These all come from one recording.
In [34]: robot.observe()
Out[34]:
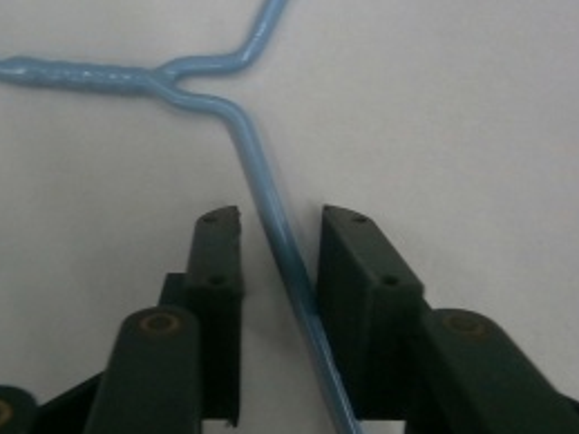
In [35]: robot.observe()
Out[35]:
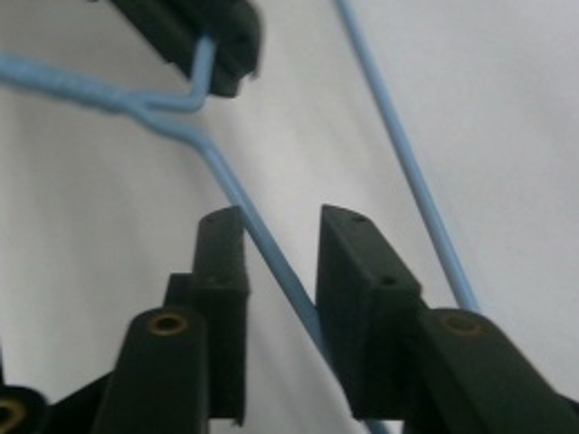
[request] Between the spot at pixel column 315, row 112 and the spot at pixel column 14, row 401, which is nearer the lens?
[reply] spot at pixel column 14, row 401
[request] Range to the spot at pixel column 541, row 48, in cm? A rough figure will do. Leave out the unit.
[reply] 20
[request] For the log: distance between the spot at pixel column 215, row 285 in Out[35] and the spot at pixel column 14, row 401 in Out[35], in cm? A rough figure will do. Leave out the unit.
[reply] 3
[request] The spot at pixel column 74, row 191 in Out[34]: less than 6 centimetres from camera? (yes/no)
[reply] No.
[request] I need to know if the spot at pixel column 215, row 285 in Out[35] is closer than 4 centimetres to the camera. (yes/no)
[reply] No.
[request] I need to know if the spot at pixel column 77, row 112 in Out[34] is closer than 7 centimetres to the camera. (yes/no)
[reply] No.
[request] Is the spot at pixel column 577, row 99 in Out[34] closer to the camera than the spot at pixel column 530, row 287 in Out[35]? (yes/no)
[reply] Yes.
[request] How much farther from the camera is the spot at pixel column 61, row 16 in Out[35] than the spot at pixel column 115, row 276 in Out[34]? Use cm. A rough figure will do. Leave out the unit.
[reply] 16
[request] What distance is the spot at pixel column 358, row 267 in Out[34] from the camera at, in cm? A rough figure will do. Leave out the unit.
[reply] 8
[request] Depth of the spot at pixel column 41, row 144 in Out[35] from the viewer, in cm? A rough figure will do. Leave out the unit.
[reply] 22
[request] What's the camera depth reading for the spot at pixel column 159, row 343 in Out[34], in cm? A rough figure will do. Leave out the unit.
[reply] 6
